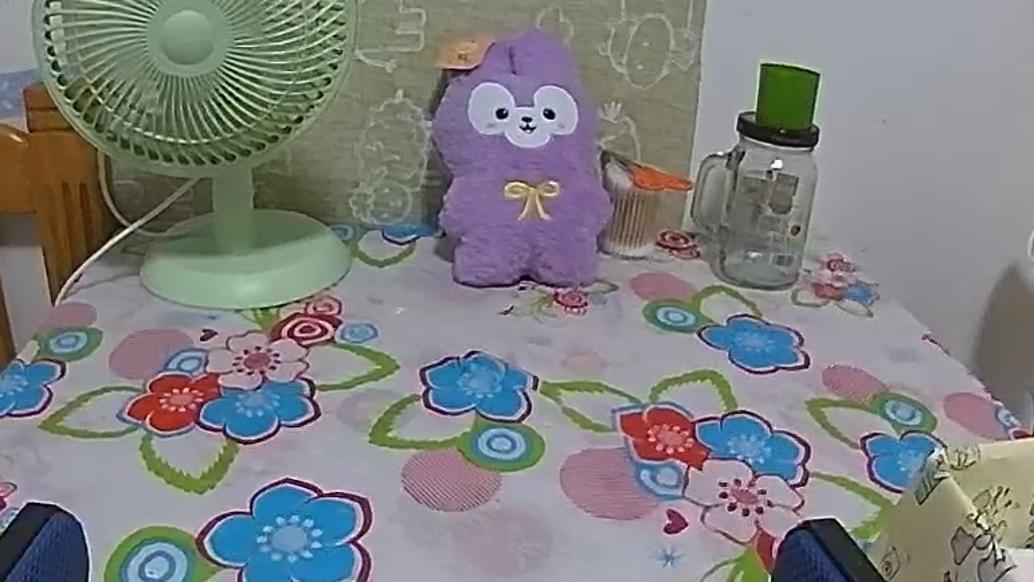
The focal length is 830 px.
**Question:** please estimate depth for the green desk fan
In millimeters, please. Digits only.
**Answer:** 514

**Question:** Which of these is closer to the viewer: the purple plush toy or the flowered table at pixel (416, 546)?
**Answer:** flowered table

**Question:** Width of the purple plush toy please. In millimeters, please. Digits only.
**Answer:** 135

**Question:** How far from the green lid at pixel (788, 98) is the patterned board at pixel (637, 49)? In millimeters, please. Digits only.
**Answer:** 167

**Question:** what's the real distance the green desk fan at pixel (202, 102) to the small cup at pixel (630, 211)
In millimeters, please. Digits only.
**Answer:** 381

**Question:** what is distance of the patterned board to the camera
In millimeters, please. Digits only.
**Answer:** 735

